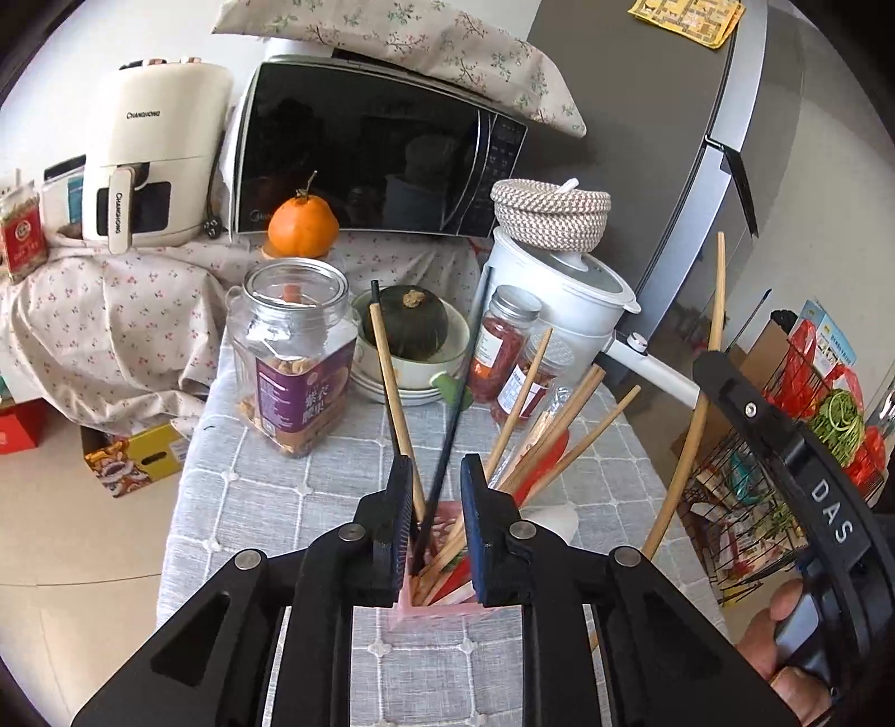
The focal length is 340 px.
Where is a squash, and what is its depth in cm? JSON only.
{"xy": [414, 316], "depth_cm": 37.6}
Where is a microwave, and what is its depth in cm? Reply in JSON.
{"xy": [405, 152], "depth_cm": 43.2}
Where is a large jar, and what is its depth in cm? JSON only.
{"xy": [290, 321], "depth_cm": 23.3}
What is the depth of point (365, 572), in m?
0.07
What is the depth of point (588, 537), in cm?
33.2
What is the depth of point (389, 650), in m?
0.20
